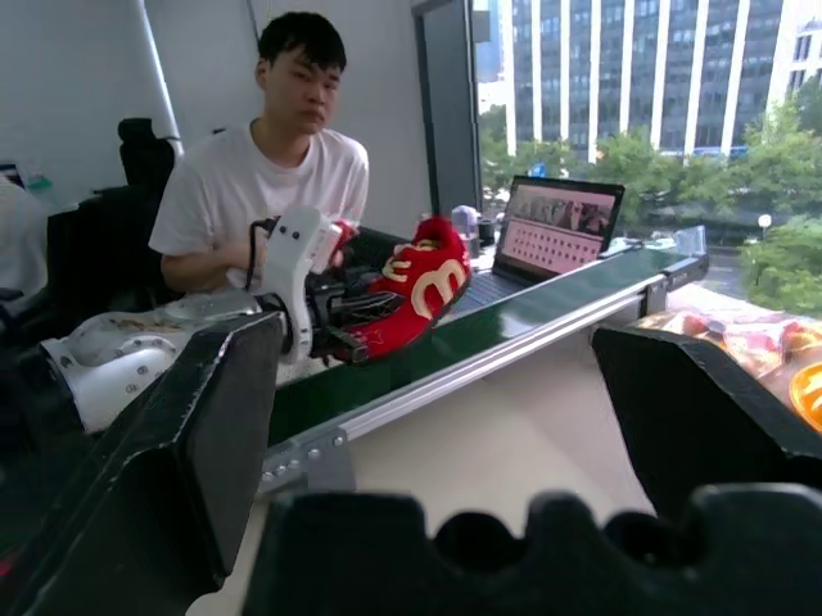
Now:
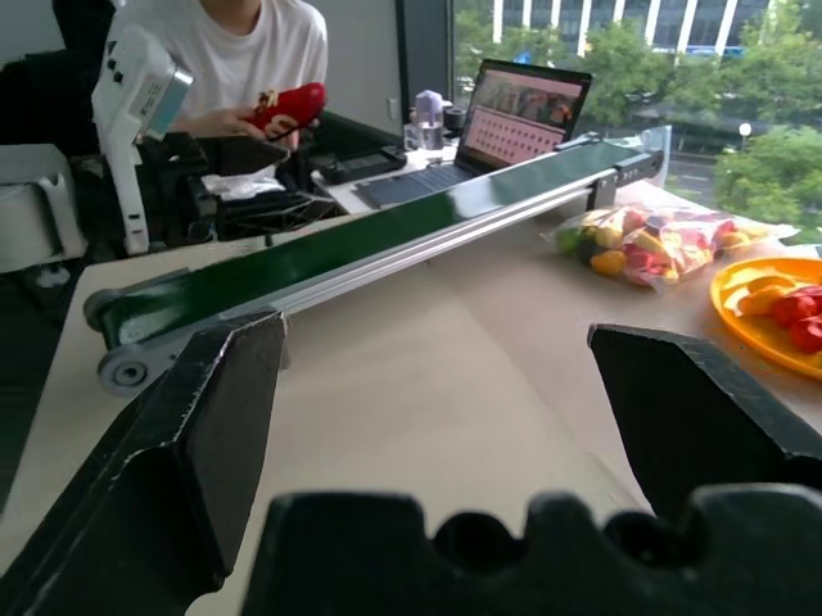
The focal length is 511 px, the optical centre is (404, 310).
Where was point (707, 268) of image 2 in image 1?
[778, 372]
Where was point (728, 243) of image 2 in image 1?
[797, 344]
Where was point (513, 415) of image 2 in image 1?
hidden
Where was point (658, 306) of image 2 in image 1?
hidden
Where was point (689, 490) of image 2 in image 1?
on the gripper
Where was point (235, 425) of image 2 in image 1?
on the gripper
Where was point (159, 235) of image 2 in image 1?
hidden
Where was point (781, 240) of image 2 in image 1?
out of view
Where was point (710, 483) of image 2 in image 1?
on the gripper
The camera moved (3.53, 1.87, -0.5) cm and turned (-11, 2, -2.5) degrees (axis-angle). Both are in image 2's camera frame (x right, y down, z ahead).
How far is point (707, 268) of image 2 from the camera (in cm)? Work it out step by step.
Match in image 1: (778, 372)
Lens distortion: small
With the camera's turn undone = (778, 372) rotated by (11, -2, 2.5) degrees = (748, 289)
Parallax in x = 748 - 707 = 41 px
Pixels from centre = 748 - 404 = 344 px
Depth = (focal length * move right - pixels from centre * move ahead) / parallax = (511 * 3.53 - 344 * (-0.5)) / 41 = (1803.83 - (-172)) / 41 = 1975.83 / 41 = 48.2 cm
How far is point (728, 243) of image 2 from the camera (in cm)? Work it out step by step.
Match in image 1: (797, 344)
Lens distortion: small
With the camera's turn undone = (797, 344) rotated by (11, -2, 2.5) degrees = (771, 262)
Parallax in x = 771 - 728 = 43 px
Pixels from centre = 771 - 404 = 367 px
Depth = (focal length * move right - pixels from centre * move ahead) / parallax = (511 * 3.53 - 367 * (-0.5)) / 43 = (1803.83 - (-183.5)) / 43 = 1987.33 / 43 = 46.2 cm
